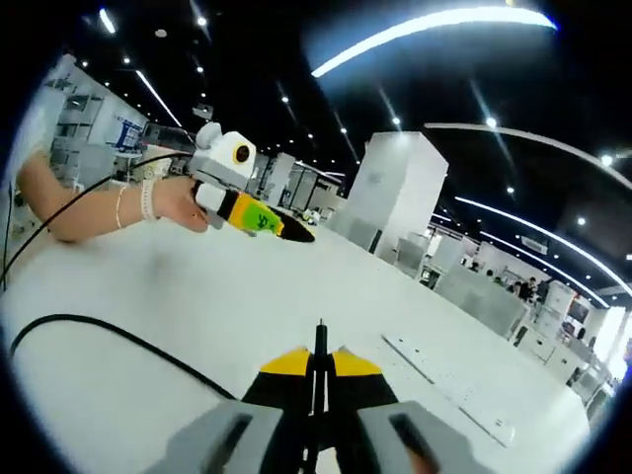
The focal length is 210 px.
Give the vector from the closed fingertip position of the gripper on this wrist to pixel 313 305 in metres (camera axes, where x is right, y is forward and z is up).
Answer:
(-0.020, 0.221, -0.036)

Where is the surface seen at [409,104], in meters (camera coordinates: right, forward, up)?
(1.385, 2.370, 2.266)

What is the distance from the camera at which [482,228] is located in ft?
14.51

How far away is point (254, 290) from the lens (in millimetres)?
320

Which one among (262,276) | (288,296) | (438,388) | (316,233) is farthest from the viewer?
(316,233)

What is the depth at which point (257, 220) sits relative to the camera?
0.573 ft

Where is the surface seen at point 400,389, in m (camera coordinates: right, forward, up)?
(0.100, 0.201, -0.169)

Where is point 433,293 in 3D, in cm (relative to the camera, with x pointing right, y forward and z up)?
(49.7, 79.9, -18.2)

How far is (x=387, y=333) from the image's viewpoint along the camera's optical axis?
335mm

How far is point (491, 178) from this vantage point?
9.270 ft

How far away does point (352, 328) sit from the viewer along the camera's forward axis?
1.047 feet

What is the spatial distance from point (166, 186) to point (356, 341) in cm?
34.3

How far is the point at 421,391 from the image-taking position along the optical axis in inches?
7.97

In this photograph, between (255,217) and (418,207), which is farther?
(418,207)

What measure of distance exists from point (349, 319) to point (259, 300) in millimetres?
155

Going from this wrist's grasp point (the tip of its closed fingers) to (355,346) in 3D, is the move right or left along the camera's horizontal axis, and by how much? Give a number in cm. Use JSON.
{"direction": "right", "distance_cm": 4.0}

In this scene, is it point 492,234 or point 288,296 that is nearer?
point 288,296

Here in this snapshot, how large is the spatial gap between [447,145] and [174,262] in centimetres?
411.2

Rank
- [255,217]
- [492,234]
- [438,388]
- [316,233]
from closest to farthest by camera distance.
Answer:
[255,217]
[438,388]
[316,233]
[492,234]

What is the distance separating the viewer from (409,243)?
2.40 m

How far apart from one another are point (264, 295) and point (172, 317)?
0.16m

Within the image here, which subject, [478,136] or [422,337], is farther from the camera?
[478,136]

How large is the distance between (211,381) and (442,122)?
10.988 feet

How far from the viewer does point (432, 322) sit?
463 millimetres

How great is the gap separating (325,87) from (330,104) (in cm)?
48.1

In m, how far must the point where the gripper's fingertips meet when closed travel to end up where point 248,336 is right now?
0.13

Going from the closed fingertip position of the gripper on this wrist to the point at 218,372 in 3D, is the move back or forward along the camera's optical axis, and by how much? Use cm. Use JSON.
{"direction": "forward", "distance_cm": 2.0}
